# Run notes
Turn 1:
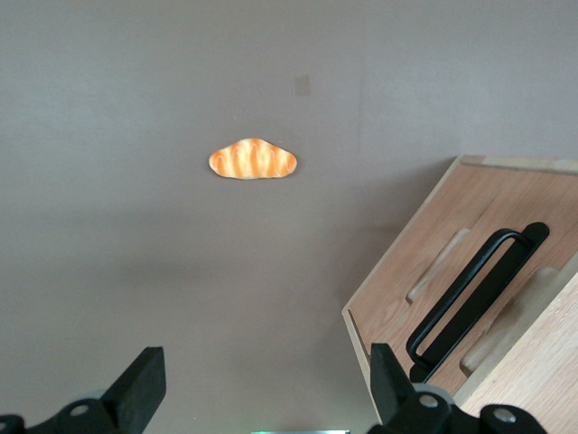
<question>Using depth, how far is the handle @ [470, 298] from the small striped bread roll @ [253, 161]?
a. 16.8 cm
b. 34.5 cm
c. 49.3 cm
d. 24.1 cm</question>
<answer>b</answer>
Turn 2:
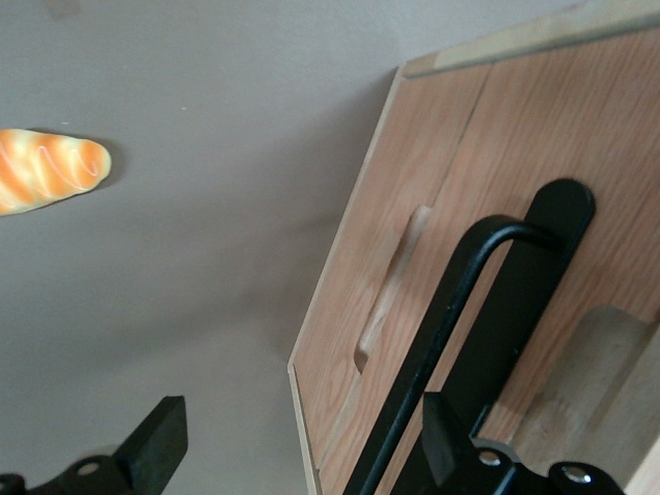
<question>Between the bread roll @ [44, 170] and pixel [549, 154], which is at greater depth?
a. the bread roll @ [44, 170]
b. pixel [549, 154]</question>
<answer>a</answer>
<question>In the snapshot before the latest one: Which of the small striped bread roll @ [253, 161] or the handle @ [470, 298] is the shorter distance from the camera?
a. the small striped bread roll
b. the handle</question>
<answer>b</answer>
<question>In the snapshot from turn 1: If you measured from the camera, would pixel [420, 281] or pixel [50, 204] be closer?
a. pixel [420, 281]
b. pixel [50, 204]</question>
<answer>a</answer>
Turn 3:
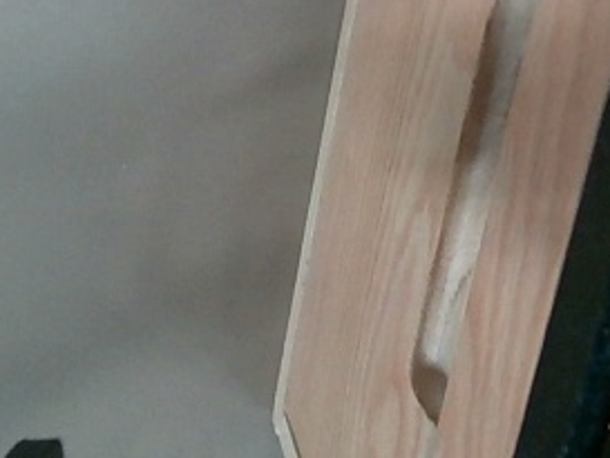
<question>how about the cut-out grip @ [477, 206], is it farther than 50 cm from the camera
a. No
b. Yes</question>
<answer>a</answer>
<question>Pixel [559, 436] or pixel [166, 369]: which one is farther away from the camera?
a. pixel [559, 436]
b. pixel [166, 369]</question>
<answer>b</answer>
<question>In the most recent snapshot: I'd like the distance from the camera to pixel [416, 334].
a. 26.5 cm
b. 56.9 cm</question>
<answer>a</answer>
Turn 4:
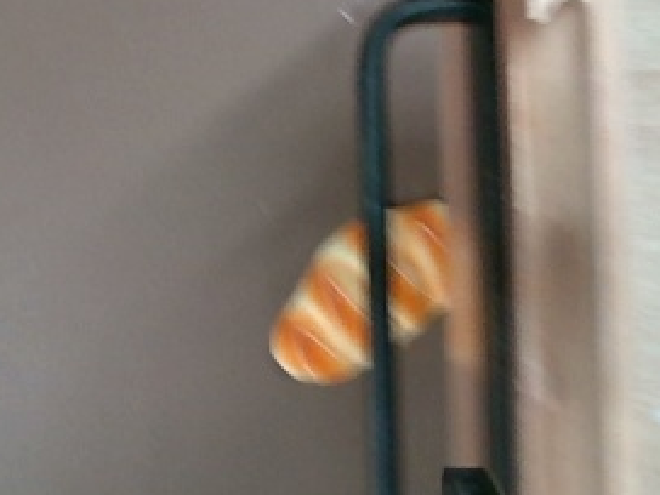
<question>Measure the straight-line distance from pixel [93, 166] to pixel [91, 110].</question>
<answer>3.0 cm</answer>
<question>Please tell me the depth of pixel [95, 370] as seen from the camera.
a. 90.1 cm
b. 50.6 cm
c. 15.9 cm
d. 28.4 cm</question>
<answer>b</answer>
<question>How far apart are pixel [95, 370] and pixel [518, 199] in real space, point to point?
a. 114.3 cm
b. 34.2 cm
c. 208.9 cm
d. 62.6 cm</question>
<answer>b</answer>
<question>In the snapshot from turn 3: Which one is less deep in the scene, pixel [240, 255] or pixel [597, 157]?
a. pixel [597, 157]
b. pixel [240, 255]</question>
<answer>a</answer>
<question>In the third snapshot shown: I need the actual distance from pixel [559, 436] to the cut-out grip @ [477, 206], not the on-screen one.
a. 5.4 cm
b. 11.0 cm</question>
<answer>b</answer>
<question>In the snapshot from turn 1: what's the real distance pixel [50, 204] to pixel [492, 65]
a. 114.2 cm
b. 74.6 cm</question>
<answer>b</answer>
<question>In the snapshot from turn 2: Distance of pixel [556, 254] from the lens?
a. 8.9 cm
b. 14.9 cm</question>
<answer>b</answer>
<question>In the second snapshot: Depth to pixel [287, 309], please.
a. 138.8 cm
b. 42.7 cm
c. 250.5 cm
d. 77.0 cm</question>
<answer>b</answer>
